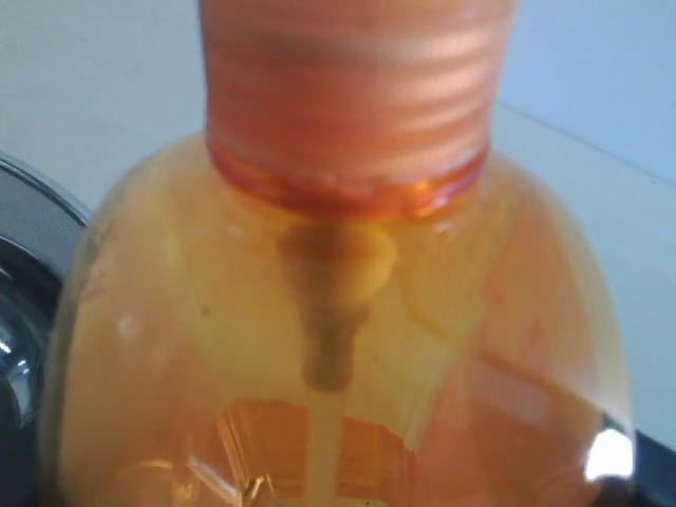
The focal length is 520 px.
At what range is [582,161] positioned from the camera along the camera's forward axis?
533mm

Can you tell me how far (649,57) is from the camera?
1.489 ft

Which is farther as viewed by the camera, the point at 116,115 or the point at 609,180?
the point at 609,180

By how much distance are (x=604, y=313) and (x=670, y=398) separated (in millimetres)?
73

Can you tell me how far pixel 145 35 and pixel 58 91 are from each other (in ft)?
0.303

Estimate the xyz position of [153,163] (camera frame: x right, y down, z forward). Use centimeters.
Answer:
(-12.1, -4.5, 34.6)

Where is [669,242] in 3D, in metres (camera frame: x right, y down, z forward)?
(0.321, 0.010, 0.508)

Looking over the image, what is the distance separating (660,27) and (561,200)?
0.159 m

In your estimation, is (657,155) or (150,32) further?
(657,155)

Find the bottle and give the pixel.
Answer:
(338, 318)

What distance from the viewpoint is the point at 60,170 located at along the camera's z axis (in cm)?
31.4

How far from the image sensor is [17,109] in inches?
12.92

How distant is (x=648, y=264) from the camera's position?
474mm

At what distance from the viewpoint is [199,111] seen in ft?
1.258

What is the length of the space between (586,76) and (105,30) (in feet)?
1.353

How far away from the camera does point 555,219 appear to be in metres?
0.463

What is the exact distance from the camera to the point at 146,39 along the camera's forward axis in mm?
407

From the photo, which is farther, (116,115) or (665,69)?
(665,69)
